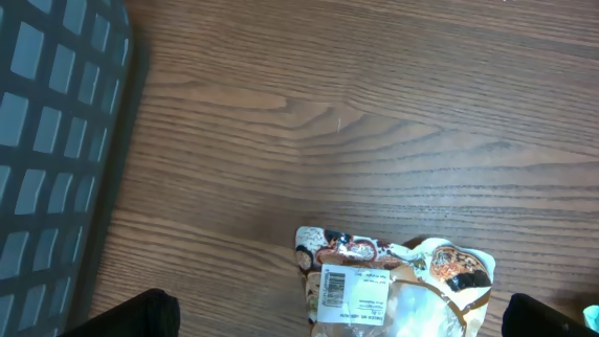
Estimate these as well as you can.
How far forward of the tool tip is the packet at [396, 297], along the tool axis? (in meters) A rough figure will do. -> 0.11
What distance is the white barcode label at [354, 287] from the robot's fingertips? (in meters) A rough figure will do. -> 0.15
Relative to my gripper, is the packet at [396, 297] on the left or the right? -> right
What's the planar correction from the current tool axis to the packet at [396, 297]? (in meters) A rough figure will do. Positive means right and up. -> 0.04, -0.10
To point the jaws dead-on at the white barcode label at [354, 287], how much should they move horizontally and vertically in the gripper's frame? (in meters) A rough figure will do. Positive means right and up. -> 0.01, -0.10
